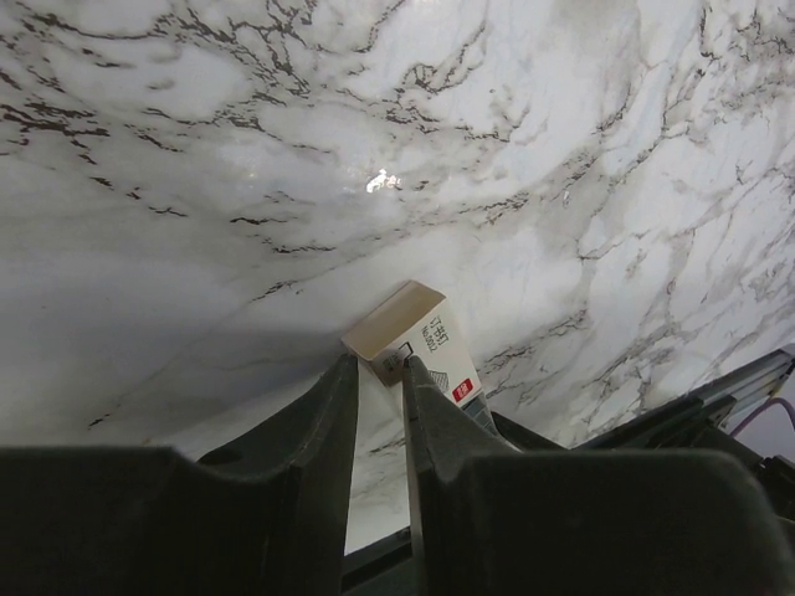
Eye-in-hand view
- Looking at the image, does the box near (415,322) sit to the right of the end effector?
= Yes.
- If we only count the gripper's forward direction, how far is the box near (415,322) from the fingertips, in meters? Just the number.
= 0.010
